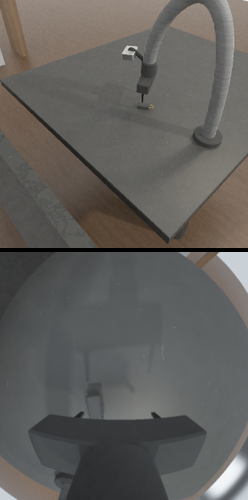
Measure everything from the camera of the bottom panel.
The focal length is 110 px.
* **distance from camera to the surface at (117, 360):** 181 mm
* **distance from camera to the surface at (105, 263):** 159 mm
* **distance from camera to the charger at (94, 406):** 164 mm
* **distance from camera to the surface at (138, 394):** 191 mm
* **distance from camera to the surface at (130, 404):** 190 mm
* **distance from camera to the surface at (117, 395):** 185 mm
